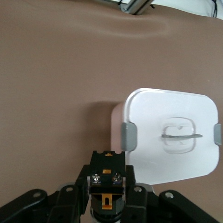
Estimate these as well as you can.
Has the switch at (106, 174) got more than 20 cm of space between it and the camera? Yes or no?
No.
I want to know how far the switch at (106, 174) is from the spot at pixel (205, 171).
48.3 cm.
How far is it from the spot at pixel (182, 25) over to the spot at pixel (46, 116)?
62.3 cm.
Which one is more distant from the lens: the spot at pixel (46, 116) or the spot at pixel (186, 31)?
The spot at pixel (186, 31).
